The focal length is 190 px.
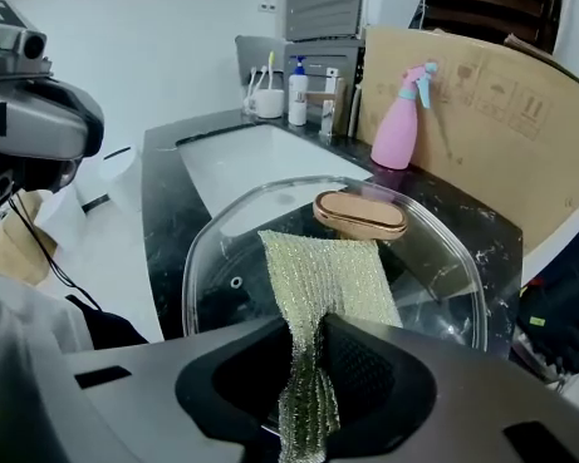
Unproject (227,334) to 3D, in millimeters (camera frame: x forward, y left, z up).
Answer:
(80, 28, -46)

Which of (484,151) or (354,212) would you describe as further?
(484,151)

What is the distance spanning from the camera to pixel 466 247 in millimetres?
190

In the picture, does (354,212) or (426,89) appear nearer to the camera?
(354,212)

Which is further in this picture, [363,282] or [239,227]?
[239,227]

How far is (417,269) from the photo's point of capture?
0.175 metres

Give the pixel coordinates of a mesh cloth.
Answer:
(329, 274)

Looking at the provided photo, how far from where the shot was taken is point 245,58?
1527 millimetres

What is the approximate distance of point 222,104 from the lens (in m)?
1.816

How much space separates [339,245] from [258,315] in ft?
0.291

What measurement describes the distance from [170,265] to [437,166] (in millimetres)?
479

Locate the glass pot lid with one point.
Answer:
(450, 276)

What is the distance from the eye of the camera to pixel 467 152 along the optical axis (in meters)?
0.238

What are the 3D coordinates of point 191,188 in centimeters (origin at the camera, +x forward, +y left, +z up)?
(29.0, 15.9, 6.7)

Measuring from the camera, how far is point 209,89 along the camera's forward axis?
165.1 centimetres

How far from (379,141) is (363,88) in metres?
0.163

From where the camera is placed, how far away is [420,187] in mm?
291

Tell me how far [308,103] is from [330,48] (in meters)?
0.398

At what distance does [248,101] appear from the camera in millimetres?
590
